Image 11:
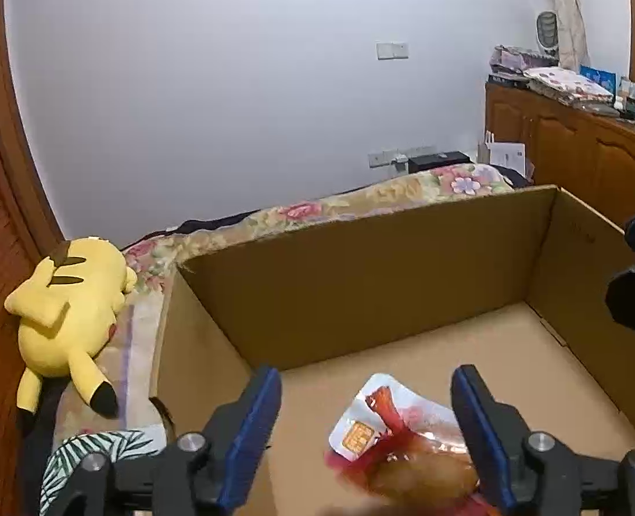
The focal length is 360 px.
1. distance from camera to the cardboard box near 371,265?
approximately 0.26 metres
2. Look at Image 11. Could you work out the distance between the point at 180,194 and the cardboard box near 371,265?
approximately 1.76 metres
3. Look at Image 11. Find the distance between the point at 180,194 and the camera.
approximately 1.79 metres
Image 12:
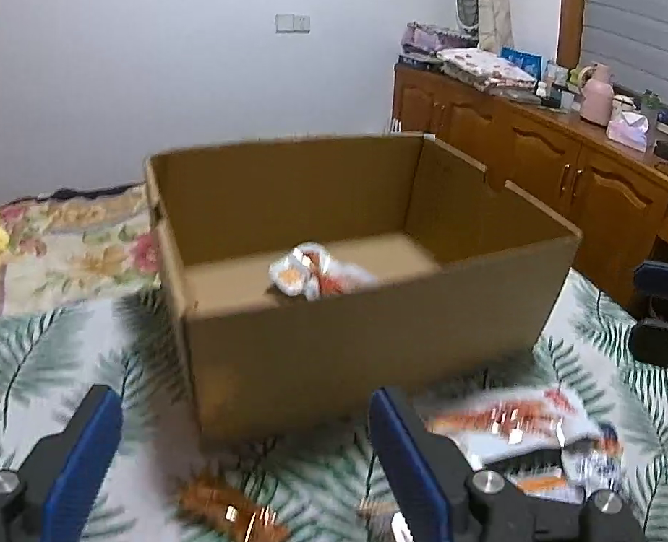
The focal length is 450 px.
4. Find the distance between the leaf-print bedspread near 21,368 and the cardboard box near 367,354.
approximately 0.28 metres
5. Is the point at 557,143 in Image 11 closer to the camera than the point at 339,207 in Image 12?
no
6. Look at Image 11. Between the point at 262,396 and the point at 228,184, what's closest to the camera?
the point at 262,396
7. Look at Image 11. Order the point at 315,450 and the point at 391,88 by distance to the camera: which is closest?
the point at 315,450
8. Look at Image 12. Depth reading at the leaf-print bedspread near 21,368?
approximately 0.29 metres
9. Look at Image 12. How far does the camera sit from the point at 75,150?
approximately 1.68 metres
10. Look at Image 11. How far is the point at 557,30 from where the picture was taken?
approximately 1.41 metres
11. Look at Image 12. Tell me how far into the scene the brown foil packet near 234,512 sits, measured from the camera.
approximately 0.22 metres
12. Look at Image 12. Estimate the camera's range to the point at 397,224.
approximately 0.54 metres
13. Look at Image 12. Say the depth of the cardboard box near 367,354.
approximately 0.27 metres
